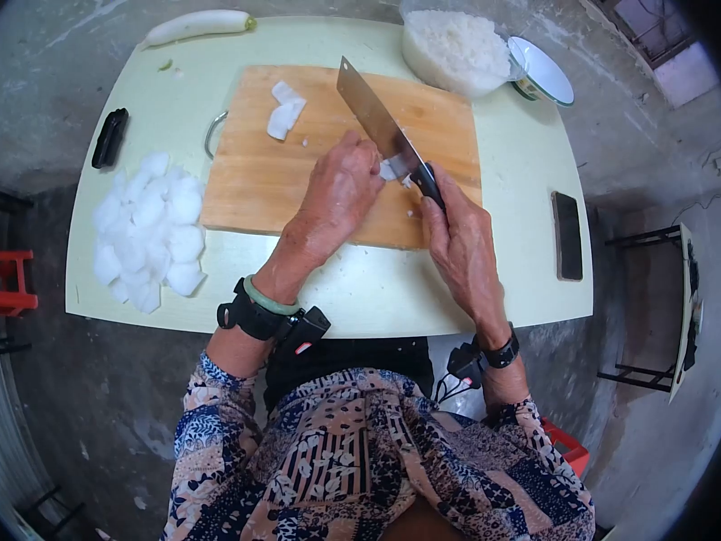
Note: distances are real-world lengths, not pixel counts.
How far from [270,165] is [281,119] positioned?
72 millimetres

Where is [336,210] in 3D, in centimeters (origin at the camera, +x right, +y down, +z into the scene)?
(-2.2, -5.5, 24.8)

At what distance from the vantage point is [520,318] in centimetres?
39.1

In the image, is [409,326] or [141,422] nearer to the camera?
[409,326]

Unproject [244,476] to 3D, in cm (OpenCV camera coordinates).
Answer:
(-9.7, 18.4, 18.0)

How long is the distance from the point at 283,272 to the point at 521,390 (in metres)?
0.351

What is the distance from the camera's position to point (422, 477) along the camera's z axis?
0.175 meters

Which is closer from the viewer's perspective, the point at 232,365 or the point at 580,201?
the point at 232,365

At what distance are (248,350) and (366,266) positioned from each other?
6.94 inches

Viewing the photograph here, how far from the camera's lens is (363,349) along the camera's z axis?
51.4 centimetres

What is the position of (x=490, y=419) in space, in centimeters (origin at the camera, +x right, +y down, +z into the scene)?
(18.7, 20.9, 32.1)

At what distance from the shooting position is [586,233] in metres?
0.437

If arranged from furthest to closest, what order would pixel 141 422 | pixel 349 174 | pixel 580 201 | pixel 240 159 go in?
1. pixel 141 422
2. pixel 580 201
3. pixel 240 159
4. pixel 349 174

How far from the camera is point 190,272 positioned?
0.299 metres

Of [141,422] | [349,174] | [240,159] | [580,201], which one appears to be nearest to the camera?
[349,174]

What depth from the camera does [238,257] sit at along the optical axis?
1.061ft

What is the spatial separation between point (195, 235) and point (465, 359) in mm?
362

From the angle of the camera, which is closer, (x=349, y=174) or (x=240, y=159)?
(x=349, y=174)

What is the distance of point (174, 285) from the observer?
289mm

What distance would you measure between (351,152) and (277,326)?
0.630 feet

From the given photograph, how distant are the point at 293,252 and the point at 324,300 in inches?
4.13

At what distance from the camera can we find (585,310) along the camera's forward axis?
0.419m

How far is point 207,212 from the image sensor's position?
0.305 meters
